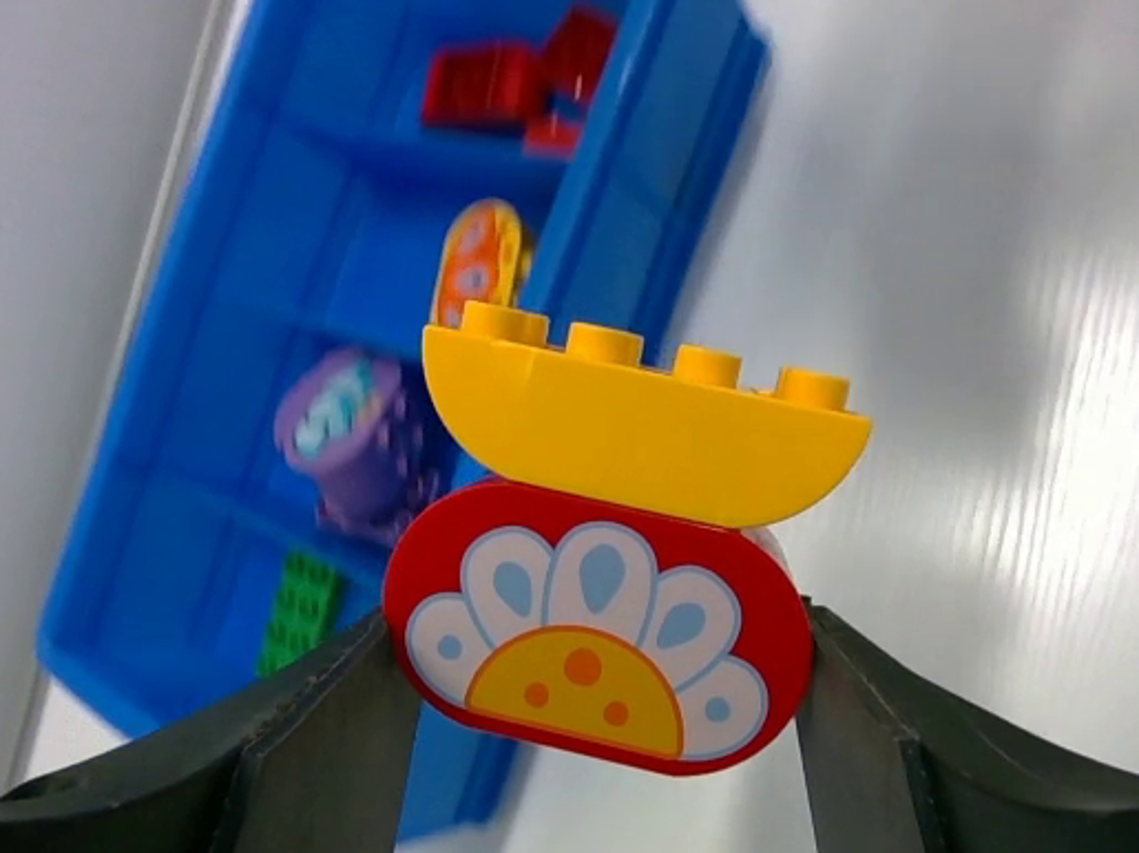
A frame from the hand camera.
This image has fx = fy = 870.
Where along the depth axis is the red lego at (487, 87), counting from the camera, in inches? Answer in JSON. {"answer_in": 15}
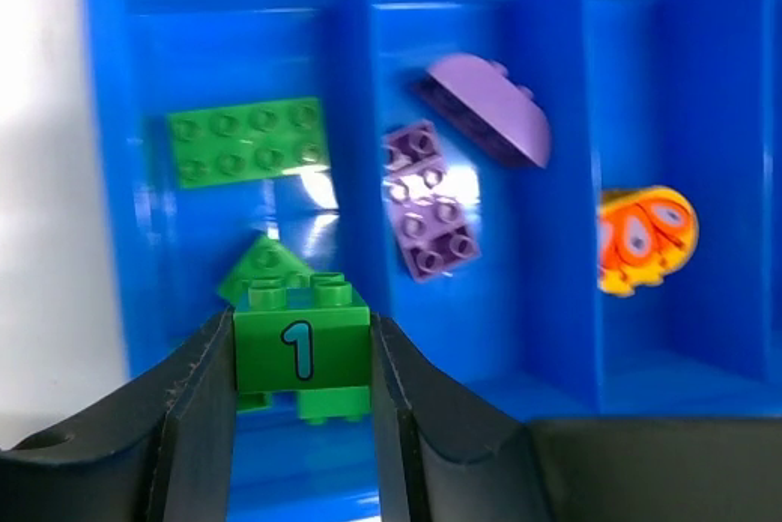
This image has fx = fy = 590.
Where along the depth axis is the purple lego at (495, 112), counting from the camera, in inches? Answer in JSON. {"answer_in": 10}
